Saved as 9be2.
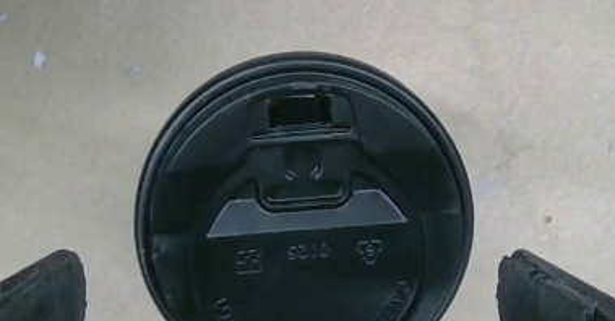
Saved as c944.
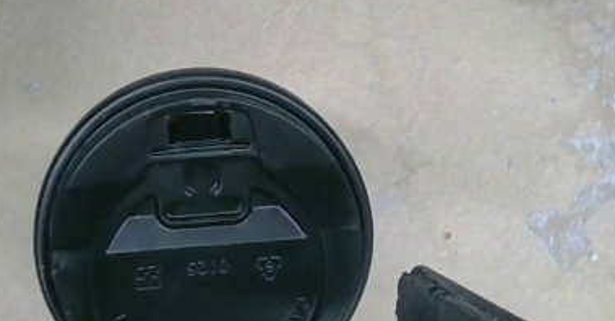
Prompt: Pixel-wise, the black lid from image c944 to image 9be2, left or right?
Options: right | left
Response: right

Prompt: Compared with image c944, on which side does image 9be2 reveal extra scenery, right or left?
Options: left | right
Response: left

